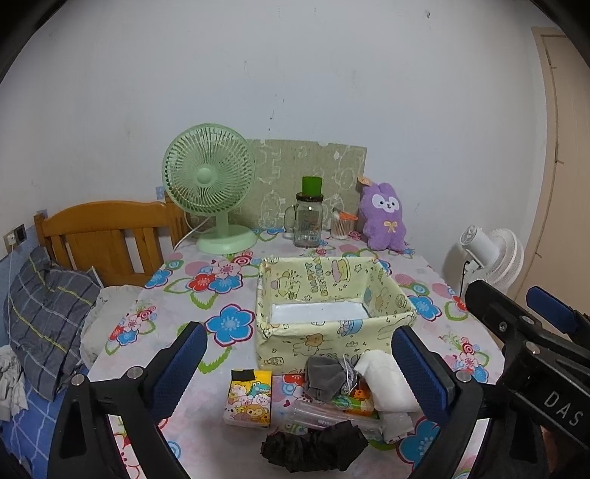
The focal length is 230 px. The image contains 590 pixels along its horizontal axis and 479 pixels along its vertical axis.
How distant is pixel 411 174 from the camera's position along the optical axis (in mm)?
709

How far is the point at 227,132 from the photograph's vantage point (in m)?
0.440

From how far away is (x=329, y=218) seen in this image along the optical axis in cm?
76.0

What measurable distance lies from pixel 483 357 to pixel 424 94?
77.9cm

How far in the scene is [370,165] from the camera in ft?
2.279

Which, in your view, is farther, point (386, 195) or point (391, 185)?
point (391, 185)

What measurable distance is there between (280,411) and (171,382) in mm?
216

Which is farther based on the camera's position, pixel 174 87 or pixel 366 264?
pixel 174 87

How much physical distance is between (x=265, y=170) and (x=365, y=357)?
0.593m

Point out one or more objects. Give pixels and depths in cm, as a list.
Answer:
- green desk fan (209, 191): 47.6 cm
- yellow cartoon packet (249, 399): 21.2 cm
- toothpick holder (342, 225): 67.6 cm
- purple plush rabbit (383, 217): 63.2 cm
- grey cloth (324, 378): 21.3 cm
- white folded cloth (387, 385): 20.4 cm

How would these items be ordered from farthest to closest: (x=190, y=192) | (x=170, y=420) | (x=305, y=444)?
(x=190, y=192)
(x=170, y=420)
(x=305, y=444)

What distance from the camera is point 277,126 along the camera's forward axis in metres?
0.637

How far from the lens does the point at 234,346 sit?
0.312 metres

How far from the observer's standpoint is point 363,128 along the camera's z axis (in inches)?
25.44

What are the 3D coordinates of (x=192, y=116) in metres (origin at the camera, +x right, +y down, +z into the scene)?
(-0.313, -0.385, 0.598)

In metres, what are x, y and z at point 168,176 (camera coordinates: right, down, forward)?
(-0.284, -0.147, 0.460)

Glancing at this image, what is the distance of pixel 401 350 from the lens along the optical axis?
0.092 m

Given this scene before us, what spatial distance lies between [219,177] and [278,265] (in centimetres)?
24.2
